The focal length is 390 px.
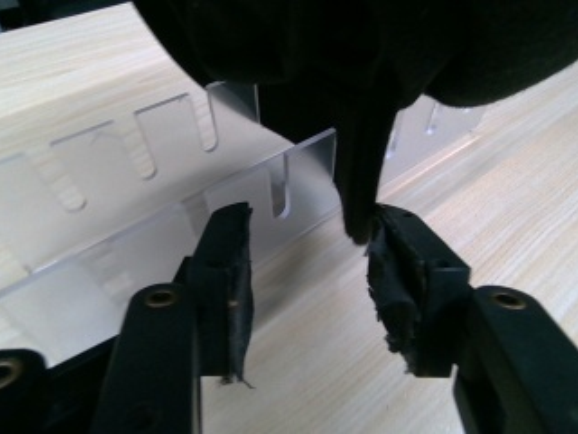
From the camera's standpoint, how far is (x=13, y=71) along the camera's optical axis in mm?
329

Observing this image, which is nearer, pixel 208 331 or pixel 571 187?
pixel 208 331

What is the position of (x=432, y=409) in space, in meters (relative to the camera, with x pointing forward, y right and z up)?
(0.164, 0.060, -0.080)

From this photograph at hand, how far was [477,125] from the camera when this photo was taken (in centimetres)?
29.6

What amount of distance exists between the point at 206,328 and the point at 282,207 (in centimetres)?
11.2

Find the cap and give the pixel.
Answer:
[365,55]

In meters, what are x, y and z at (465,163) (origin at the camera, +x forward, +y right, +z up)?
(0.270, 0.120, 0.036)

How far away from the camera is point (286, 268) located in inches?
8.14

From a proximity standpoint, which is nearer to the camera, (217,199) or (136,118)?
(217,199)

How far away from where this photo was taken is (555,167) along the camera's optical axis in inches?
10.66

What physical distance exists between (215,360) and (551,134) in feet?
1.033

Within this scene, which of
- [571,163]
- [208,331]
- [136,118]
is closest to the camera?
[208,331]

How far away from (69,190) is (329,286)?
138mm

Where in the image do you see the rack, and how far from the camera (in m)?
(102, 181), 0.188 m

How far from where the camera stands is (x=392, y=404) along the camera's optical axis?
0.165 meters

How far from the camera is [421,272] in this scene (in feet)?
0.259

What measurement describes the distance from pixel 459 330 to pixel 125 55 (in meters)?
0.372

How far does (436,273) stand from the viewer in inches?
3.00

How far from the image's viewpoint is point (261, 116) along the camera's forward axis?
0.231 meters
